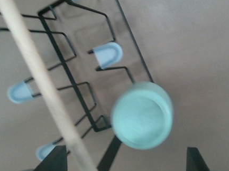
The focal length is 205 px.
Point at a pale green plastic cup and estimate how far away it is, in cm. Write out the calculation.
Location: (142, 115)
Opposite edges: (122, 94), (164, 140)
Size in pixels = sqrt((164 - 122)**2 + (140 - 94)**2) = 62 px
True size ~ 6.1 cm
Distance from the camera = focal length * true size / size in pixels = 205 * 6.1 / 62 = 20.2 cm
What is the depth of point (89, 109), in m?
0.367
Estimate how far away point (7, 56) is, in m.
0.364
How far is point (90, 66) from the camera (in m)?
0.350
